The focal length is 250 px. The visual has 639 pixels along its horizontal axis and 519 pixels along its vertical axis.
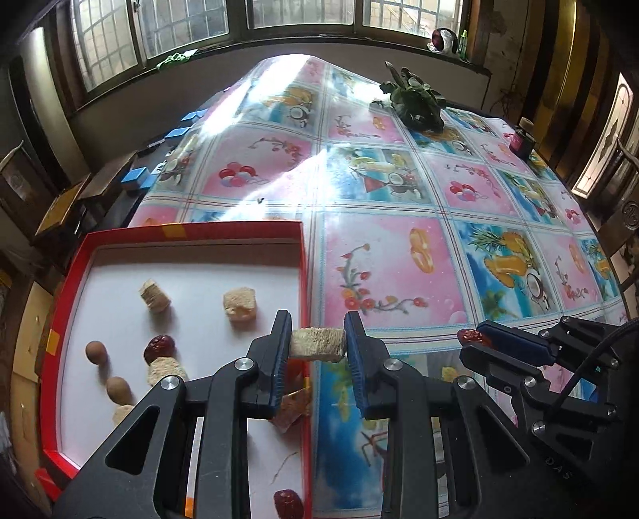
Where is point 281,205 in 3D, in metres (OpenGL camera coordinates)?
(-0.039, 0.062, -0.267)

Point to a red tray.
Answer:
[301, 276]

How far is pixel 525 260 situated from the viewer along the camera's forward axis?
223 mm

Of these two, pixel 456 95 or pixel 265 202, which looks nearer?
pixel 265 202

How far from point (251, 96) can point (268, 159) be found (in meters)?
0.159

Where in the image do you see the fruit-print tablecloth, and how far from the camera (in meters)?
(399, 256), 0.226 meters

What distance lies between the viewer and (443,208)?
26.4 cm

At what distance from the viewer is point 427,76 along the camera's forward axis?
94.4 centimetres

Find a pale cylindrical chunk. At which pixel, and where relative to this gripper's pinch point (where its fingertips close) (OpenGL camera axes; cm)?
(318,344), offset (0.1, -0.3, 2.4)

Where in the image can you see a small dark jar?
[522, 142]

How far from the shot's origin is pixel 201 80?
3.083ft

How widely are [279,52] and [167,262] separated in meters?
1.220

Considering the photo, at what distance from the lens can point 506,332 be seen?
114mm

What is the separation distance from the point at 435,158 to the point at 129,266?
437 millimetres

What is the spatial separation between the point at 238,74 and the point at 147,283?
1278 millimetres

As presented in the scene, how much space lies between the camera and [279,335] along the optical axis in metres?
0.098

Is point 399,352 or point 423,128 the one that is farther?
point 423,128

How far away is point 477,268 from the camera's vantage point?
218mm

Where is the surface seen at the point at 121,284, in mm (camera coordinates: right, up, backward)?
(-201, -24, -194)

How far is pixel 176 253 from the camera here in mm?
217

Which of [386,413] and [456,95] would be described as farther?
[456,95]
